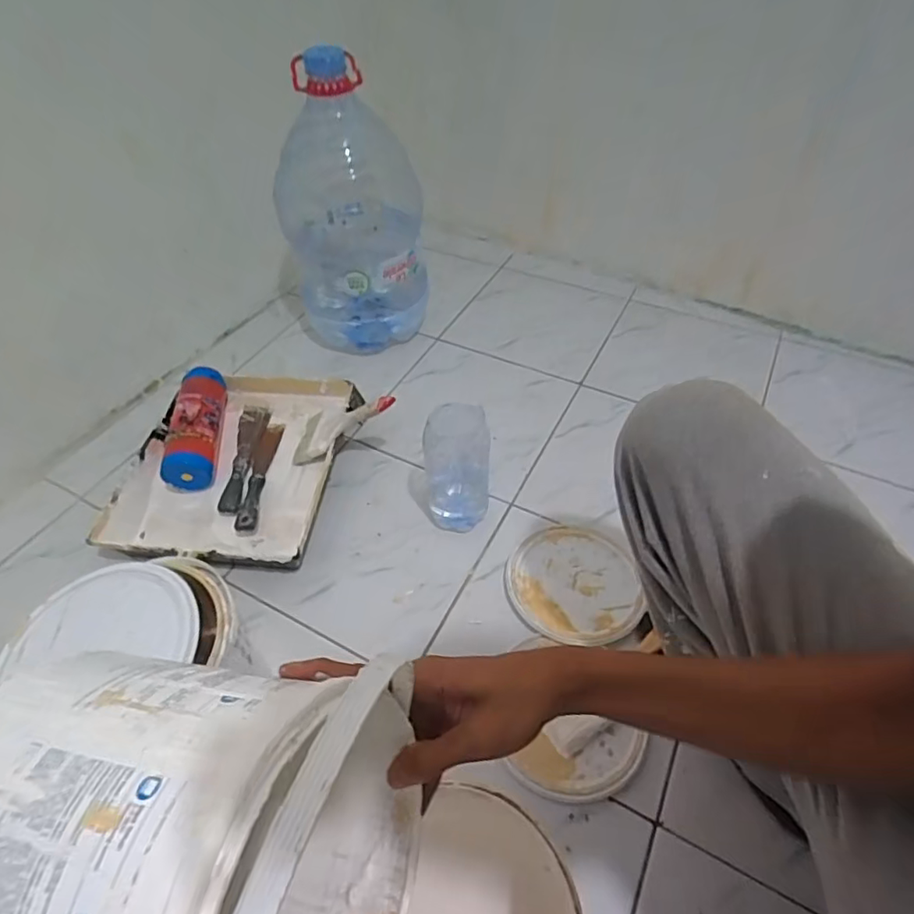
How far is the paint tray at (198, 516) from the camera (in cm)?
84.0
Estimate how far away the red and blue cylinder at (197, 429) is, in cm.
85.3
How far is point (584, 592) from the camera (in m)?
0.727
